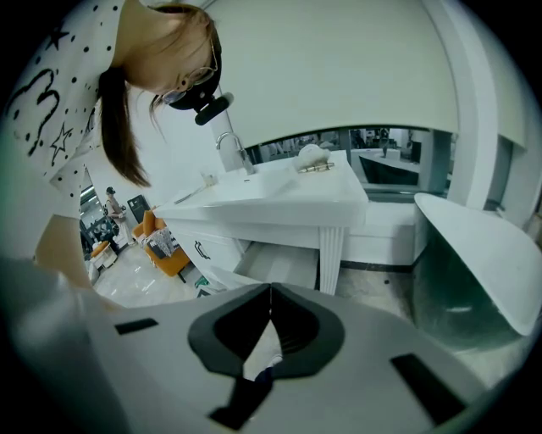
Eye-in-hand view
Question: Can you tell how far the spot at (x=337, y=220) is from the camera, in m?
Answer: 0.194 m

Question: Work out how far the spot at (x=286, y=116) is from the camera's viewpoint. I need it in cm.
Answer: 66.8 cm

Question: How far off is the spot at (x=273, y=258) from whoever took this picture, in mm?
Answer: 480 mm

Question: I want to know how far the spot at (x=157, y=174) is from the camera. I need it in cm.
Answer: 134.9 cm

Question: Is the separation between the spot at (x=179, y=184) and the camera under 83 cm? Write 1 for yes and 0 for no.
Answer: 0

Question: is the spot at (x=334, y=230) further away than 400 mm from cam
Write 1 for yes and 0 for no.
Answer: 0

